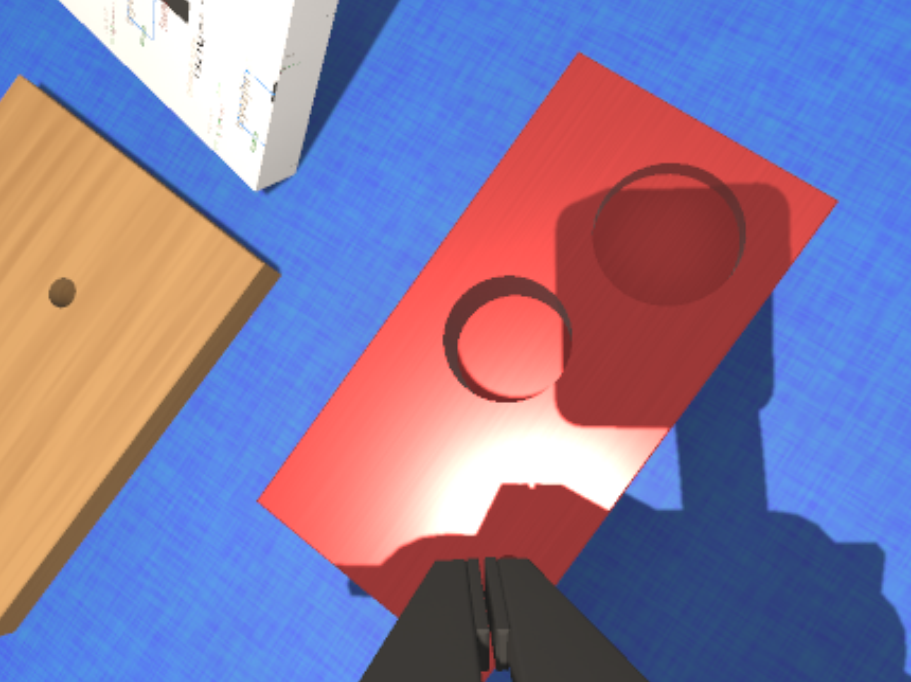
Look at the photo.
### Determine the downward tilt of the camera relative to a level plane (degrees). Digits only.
78

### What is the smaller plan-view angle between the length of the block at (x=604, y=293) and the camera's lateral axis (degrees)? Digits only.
54

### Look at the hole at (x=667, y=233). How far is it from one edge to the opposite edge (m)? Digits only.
0.035

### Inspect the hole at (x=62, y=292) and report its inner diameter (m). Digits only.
0.010

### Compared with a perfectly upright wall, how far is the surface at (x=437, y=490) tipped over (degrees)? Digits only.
90

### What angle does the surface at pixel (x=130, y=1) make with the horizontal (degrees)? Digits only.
49

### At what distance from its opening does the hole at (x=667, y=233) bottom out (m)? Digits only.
0.008

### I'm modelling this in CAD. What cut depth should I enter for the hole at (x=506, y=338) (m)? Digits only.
0.025

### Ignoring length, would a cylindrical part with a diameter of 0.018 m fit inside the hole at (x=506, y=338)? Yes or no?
Yes.

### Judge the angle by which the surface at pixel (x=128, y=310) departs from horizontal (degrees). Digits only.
0

